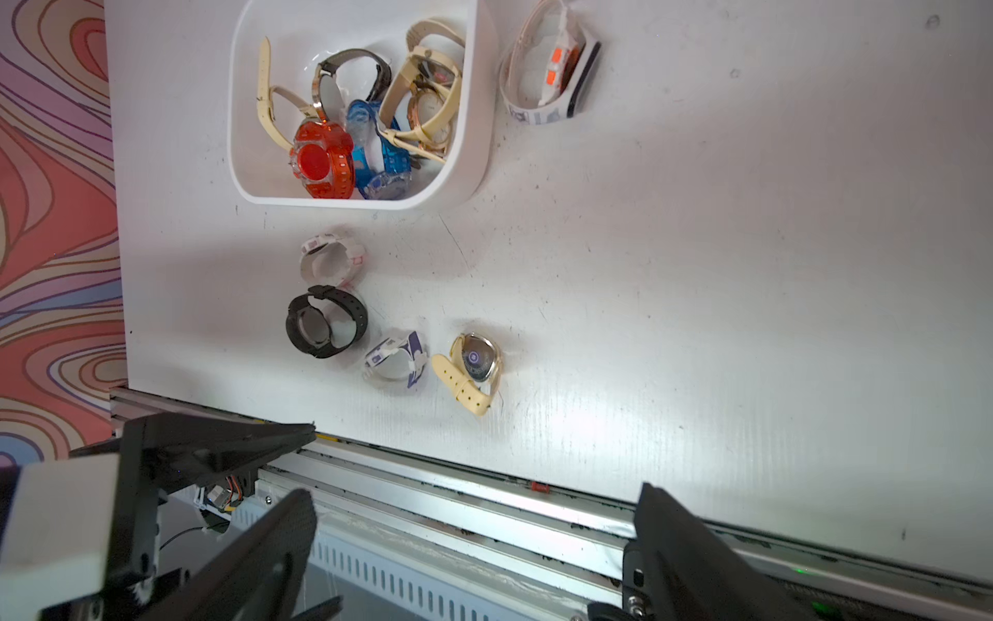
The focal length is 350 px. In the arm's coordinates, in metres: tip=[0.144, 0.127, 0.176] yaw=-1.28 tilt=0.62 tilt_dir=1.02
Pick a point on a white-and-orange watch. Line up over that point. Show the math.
White-and-orange watch: at (548, 80)
Where the gripper would land: (588, 383)
Offset right in the picture ≈ -0.024 m
Offset up in the picture ≈ 0.192 m
Picture right, in the arm's axes = (cos(yaw), sin(yaw)) = (cos(-1.28), sin(-1.28)) = (0.287, -0.958)
Picture up, in the arm's axes = (-sin(yaw), cos(yaw)) = (0.958, 0.287)
Move = offset right × picture right + offset up × picture up = -0.024 × (0.287, -0.958) + 0.192 × (0.958, 0.287) = (0.177, 0.078) m
Goal = tip + move = (0.144, 0.127) + (0.177, 0.078) = (0.321, 0.205) m
Distance to move = √(0.177² + 0.078²) = 0.193 m
Already lined up (within 0.02 m)? 0.193 ≥ 0.02, so no
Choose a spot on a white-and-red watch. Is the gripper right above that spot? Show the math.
White-and-red watch: at (333, 259)
Where the gripper would land: (588, 383)
Offset right in the picture ≈ -0.252 m
Offset up in the picture ≈ 0.093 m
Picture right, in the arm's axes = (cos(yaw), sin(yaw)) = (cos(-1.28), sin(-1.28)) = (0.287, -0.958)
Picture up, in the arm's axes = (-sin(yaw), cos(yaw)) = (0.958, 0.287)
Move = offset right × picture right + offset up × picture up = -0.252 × (0.287, -0.958) + 0.093 × (0.958, 0.287) = (0.017, 0.268) m
Goal = tip + move = (0.144, 0.127) + (0.017, 0.268) = (0.161, 0.395) m
Distance to move = √(0.017² + 0.268²) = 0.269 m
Lined up (within 0.02 m)? 0.269 ≥ 0.02, so no
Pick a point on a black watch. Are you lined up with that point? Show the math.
Black watch: at (325, 325)
Where the gripper would land: (588, 383)
Offset right in the picture ≈ -0.257 m
Offset up in the picture ≈ 0.030 m
Picture right, in the arm's axes = (cos(yaw), sin(yaw)) = (cos(-1.28), sin(-1.28)) = (0.287, -0.958)
Picture up, in the arm's axes = (-sin(yaw), cos(yaw)) = (0.958, 0.287)
Move = offset right × picture right + offset up × picture up = -0.257 × (0.287, -0.958) + 0.030 × (0.958, 0.287) = (-0.045, 0.255) m
Goal = tip + move = (0.144, 0.127) + (-0.045, 0.255) = (0.099, 0.382) m
Distance to move = √((-0.045)² + 0.255²) = 0.259 m
Lined up (within 0.02 m)? 0.259 ≥ 0.02, so no
